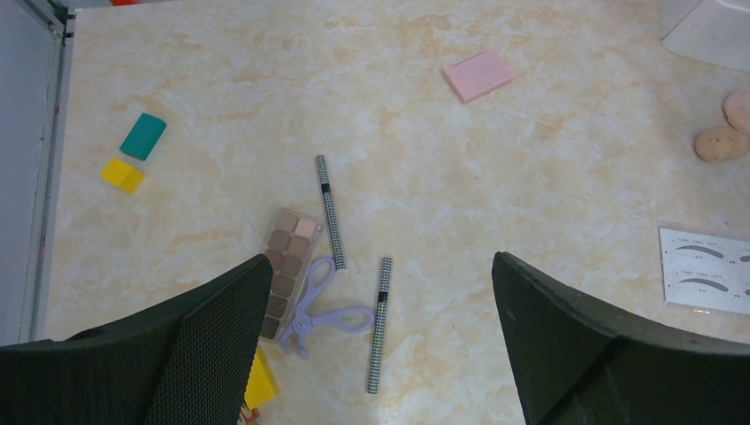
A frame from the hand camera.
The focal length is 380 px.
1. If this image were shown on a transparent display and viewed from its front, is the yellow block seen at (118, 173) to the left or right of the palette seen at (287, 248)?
Left
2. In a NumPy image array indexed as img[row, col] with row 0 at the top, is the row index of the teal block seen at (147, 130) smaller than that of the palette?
Yes
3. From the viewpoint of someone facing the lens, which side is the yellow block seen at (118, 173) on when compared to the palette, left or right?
Right
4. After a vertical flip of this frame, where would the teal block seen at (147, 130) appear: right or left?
Left
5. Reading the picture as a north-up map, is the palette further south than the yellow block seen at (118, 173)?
Yes
